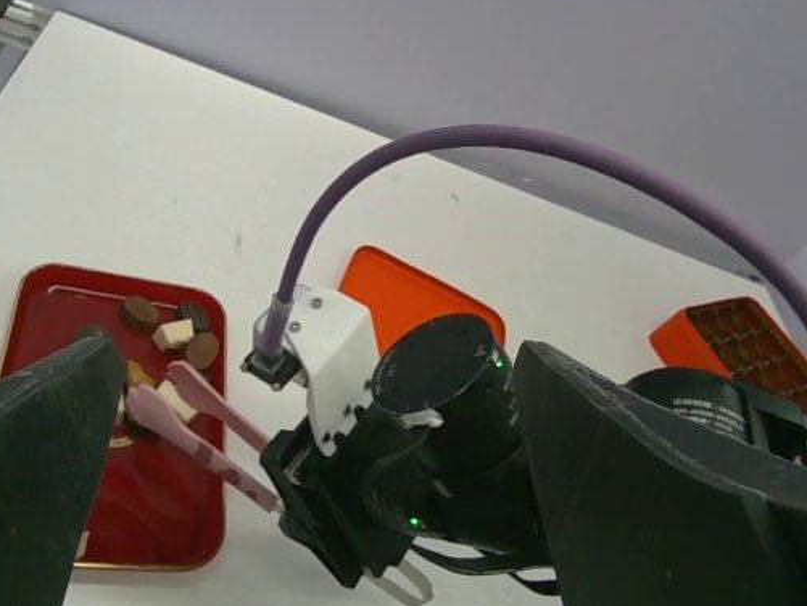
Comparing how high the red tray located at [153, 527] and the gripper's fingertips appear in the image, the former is lower.
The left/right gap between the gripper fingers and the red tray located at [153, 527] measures 12.7 centimetres left.
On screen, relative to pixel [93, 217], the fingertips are lower.
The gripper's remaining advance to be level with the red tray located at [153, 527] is 8.6 centimetres.
